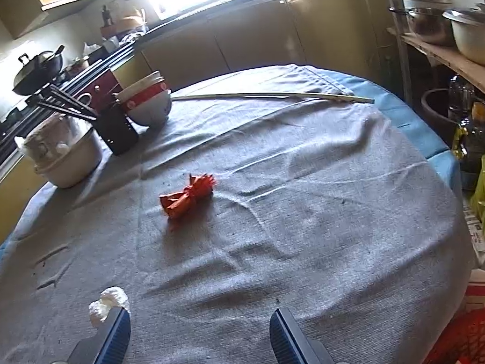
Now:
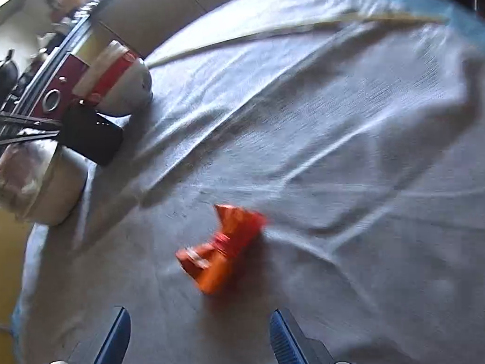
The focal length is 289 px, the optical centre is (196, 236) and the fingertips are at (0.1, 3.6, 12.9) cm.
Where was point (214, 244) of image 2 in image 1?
[184, 191]
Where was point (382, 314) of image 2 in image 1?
[269, 231]
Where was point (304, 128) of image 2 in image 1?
[255, 148]
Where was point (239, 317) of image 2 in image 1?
[186, 233]
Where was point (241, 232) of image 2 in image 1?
[199, 185]
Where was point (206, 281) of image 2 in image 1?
[172, 208]
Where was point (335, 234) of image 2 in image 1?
[252, 195]
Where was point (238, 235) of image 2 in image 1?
[198, 187]
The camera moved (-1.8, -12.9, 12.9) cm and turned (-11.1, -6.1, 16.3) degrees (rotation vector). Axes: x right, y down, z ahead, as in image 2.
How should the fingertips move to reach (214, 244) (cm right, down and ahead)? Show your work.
In image 1: (184, 191)
Lens distortion: small
Corrected for the turn = (184, 191) rotated by (11.1, 6.1, -16.3) degrees = (194, 133)
Disparity in y = 133 - 244 = -111 px
Pixels from centre = 133 - 236 = -103 px
Depth = (focal length * move down - pixels from centre * move ahead) / disparity = (289 * (-12.9) - (-103) * 12.9) / (-111) = (-3728.1 - (-1328.7)) / (-111) = -2399.4 / (-111) = 21.6 cm
Right of the camera = (x - centre x) * depth / focal length = (214 - 196) * 21.6 / 289 = 1.3 cm
Down from the camera = (y - centre y) * depth / focal length = (244 - 236) * 21.6 / 289 = 0.6 cm
Offset = (right, down, depth) - fingertips = (1.3, 0.6, 21.6) - (0.1, 3.6, 12.9) = (1.2, -3.0, 8.7) cm
Between the fingers? no
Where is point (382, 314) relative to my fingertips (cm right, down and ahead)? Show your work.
In image 1: (269, 231)
Lens distortion: too large to triangulate
Estimated depth ≈ 13.9 cm
Right of the camera ≈ 10.9 cm
Down from the camera ≈ 4.6 cm
Offset = (right, down, depth) - fingertips = (10.9, 4.6, 13.9) - (0.1, 3.6, 12.9) = (10.8, 1.0, 1.0) cm
Between the fingers? no
